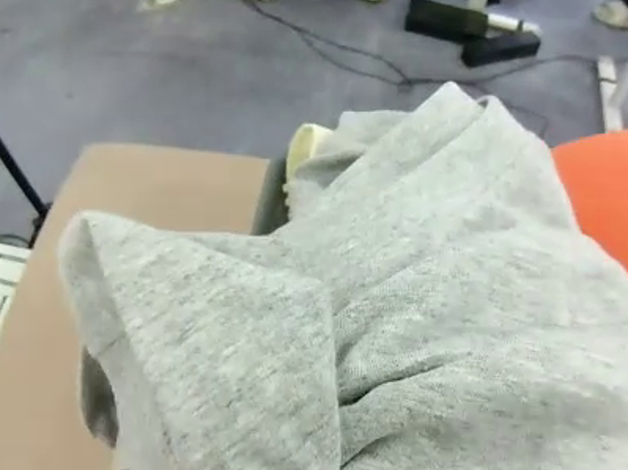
is the spot at <370, 216> more distant from the lens than the spot at <625, 2>
no
Please estimate how far the spot at <495, 0> lies from the spot at <315, 47>. (in cm) Just the number.
74
Range to the spot at <425, 73> (cm)? Just the number.
176
Work out whether the spot at <326, 146> or the spot at <583, 38> is the more distant one.
spot at <583, 38>
The spot at <495, 0>: less than 300 centimeters from camera?
yes
Work out how far the spot at <315, 47> is from the camera's viewpoint. (in cm) Just the number.
183
